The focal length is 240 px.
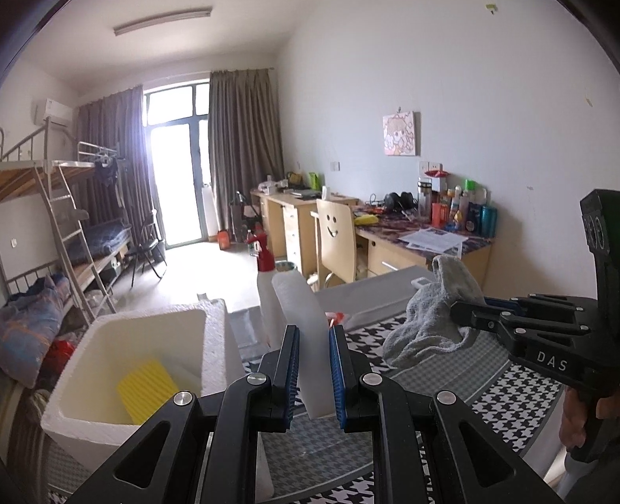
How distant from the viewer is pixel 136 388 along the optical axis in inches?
6.94

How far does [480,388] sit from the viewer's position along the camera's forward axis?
10.07 inches

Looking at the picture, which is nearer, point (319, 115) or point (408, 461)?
point (408, 461)

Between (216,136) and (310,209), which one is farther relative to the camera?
(216,136)

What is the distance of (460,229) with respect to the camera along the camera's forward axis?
3.413ft

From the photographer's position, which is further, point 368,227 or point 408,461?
point 368,227

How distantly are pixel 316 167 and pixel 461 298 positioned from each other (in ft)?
8.884

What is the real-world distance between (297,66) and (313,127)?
1035 mm

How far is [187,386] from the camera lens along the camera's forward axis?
22.4 cm

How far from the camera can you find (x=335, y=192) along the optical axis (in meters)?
2.372

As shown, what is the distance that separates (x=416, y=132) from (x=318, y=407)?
5.251 ft

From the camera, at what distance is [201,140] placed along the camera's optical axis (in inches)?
128.05

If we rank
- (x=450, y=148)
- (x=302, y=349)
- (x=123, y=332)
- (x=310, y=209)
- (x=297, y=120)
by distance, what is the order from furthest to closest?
(x=297, y=120)
(x=310, y=209)
(x=450, y=148)
(x=123, y=332)
(x=302, y=349)

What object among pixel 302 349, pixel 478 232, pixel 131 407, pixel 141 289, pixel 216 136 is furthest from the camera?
pixel 216 136

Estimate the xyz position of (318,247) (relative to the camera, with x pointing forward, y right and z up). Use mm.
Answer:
(1613, 56, 32)

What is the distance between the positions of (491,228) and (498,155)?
1.219ft

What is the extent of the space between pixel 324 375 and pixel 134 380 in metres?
0.222

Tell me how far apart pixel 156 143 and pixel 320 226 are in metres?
3.247

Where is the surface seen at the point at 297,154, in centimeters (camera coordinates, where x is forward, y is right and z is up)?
(307.4, -16.8, 130.8)

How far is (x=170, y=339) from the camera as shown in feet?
0.739

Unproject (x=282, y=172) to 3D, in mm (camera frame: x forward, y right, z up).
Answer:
(3709, -428, 1264)

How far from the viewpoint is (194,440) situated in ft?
0.162

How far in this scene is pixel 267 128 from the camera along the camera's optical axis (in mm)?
3434
